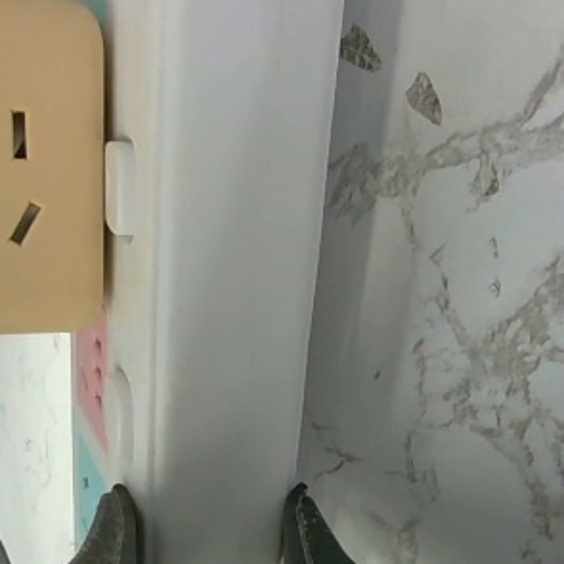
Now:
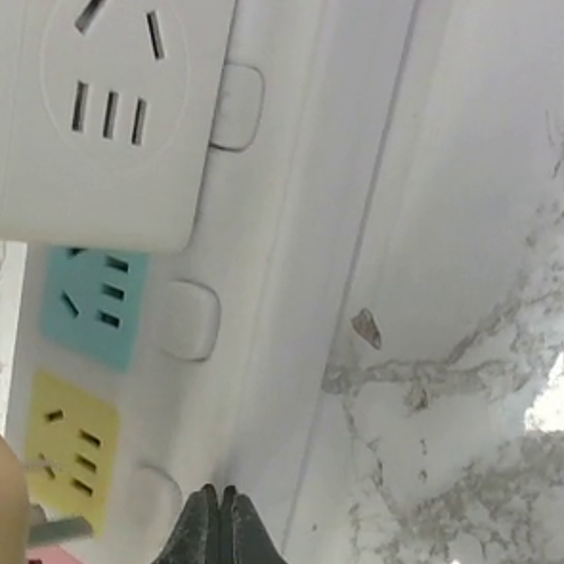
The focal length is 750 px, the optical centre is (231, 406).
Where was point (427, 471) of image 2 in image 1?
[500, 280]
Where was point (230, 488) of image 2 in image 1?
moved
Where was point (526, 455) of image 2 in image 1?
out of view
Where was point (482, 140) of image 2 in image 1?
out of view
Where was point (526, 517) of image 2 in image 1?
out of view
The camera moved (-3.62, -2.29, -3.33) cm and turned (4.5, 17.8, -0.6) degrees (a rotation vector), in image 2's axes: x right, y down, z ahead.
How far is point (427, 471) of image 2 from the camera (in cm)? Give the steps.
Same point in image 1: (500, 280)
Lens distortion: small
Corrected for the turn = (500, 280) rotated by (-4.5, -17.8, 0.6) degrees = (256, 347)
Disparity in x = 256 - 427 = -171 px
Pixels from centre = 256 - 231 = 25 px
Depth = (focal length * move right - pixels from centre * move ahead) / disparity = (750 * (-3.62) - 25 * (-3.33)) / (-171) = (-2715 - (-83.25)) / (-171) = -2631.75 / (-171) = 15.4 cm
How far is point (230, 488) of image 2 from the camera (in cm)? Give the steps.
Same point in image 1: it moved, so can't triangulate
Depth ≈ 14.9 cm
